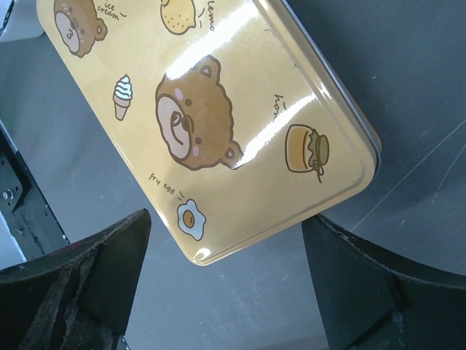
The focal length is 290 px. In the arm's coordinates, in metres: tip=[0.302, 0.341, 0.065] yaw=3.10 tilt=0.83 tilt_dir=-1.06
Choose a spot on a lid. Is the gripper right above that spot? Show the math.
Lid: pixel (242, 138)
Spot straight below the gripper: (225, 216)
Gap right in the image ≈ 0.012 m
Gap up in the image ≈ 0.041 m
Image right, in the arm's axes = (cos(yaw), sin(yaw)) = (cos(3.10), sin(3.10)) = (-0.999, 0.042)
Image up, in the arm's axes = (-sin(yaw), cos(yaw)) = (-0.042, -0.999)
Move = gap right * image right + gap up * image up = 0.012 * (-0.999, 0.042) + 0.041 * (-0.042, -0.999) = (-0.014, -0.040) m
Target = tip + move = (0.302, 0.341) + (-0.014, -0.040) = (0.288, 0.301) m
Length of the move = sqrt((-0.014)^2 + (-0.040)^2) = 0.042 m
Lined up (within 0.02 m)? 0.042 >= 0.02, so no
